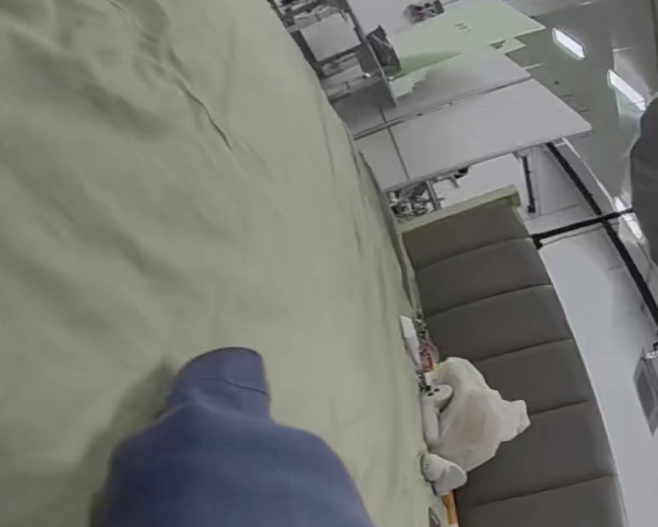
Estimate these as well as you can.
farther one between point column 62, row 254 and point column 506, row 123 ... point column 506, row 123
farther one between point column 489, row 306 and point column 437, row 124 ... point column 437, row 124
farther one between point column 409, row 105 and point column 426, row 172 ... point column 409, row 105
